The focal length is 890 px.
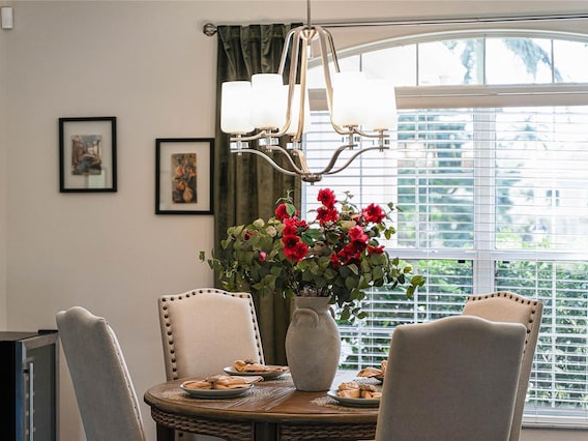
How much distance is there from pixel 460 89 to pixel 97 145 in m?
1.97

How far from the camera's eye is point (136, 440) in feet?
9.33

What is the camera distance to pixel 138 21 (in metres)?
4.87

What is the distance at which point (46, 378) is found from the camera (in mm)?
4417

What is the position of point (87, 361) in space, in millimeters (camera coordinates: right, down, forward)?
(-663, 454, 2849)

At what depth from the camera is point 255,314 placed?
13.7 ft

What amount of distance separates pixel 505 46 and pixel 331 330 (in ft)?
7.39

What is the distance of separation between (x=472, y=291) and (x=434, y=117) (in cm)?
94

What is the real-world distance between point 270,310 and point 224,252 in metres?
0.39

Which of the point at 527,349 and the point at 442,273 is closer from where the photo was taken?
the point at 527,349

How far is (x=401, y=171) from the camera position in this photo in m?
4.74

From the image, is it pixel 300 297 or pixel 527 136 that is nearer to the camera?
pixel 300 297

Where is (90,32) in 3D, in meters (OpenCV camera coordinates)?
(-1.13, -1.04, 4.91)

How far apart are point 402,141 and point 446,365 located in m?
2.48

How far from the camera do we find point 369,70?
4817 mm

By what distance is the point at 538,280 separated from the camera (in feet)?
15.1

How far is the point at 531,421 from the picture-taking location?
456cm

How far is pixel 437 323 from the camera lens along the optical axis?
2.37 meters

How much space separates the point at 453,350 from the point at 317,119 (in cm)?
263

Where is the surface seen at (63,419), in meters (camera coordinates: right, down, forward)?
(-1.27, 1.10, 4.89)

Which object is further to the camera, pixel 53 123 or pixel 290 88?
pixel 53 123
